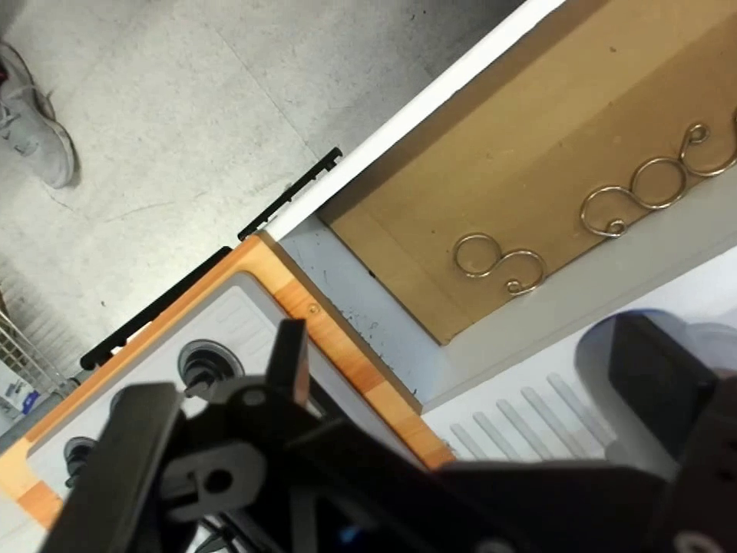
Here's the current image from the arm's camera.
**Question:** Does the surface at x=60, y=190 or the surface at x=250, y=285 sit farther from the camera?
**Answer:** surface at x=60, y=190

**Question:** Give the depth of the surface at x=123, y=320 relative to the camera. In cm, please. Just the number.
**Answer:** 120.8

**Question:** I need the actual distance from the surface at x=123, y=320 to the surface at x=649, y=214, not the on-screen one. In cm, please. Just the number.
**Answer:** 109.5

**Question:** What distance is the surface at x=649, y=214 from the camera at, in cm? Just the number.
**Answer:** 39.8

**Question:** Estimate how far from the lens the surface at x=285, y=79 is. In cm, please. Just the number.
**Answer:** 92.6

**Question:** Is the surface at x=509, y=238 further away from the camera than the surface at x=365, y=482? Write 1 for yes and 0 for no.
**Answer:** 1

